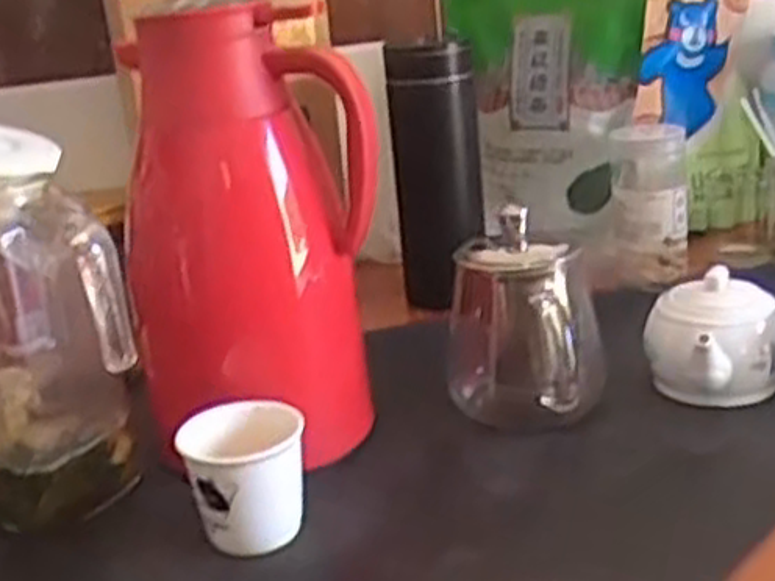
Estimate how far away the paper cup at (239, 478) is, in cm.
55.0
